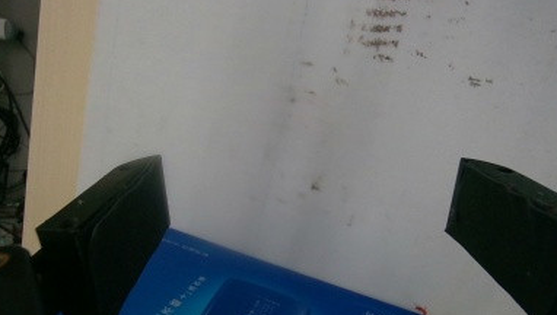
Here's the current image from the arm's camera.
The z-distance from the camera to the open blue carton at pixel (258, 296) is 230mm.
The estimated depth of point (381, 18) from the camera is 243mm.
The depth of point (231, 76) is 277mm.
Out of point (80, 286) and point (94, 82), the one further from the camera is point (94, 82).
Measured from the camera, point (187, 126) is 292mm away.
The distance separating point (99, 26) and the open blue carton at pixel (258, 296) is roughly 287mm.
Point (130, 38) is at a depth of 297mm.
